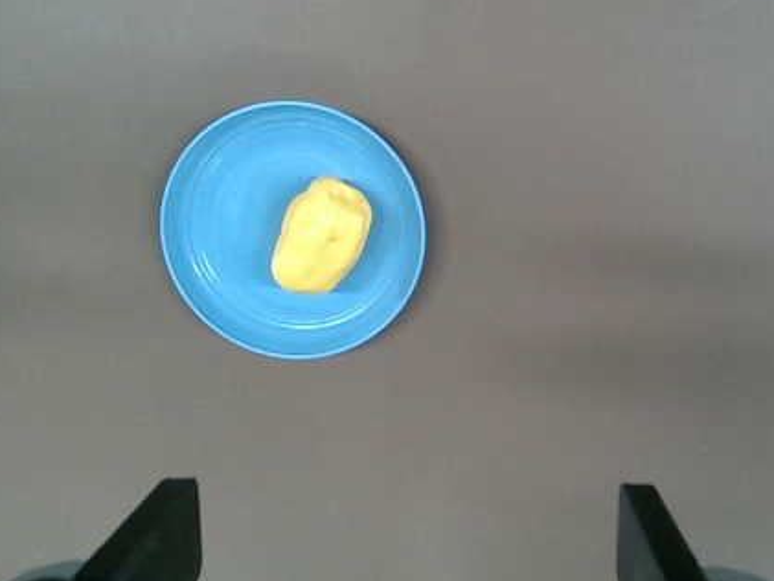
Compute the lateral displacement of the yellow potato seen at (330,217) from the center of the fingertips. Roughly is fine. 8 centimeters left
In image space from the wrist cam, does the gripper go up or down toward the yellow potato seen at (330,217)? up
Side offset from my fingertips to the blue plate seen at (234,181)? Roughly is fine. 16 centimeters left
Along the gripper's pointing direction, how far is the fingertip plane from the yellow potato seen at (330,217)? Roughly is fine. 34 centimeters
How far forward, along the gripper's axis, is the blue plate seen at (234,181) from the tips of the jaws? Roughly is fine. 39 centimeters
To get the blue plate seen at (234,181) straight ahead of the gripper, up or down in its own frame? up
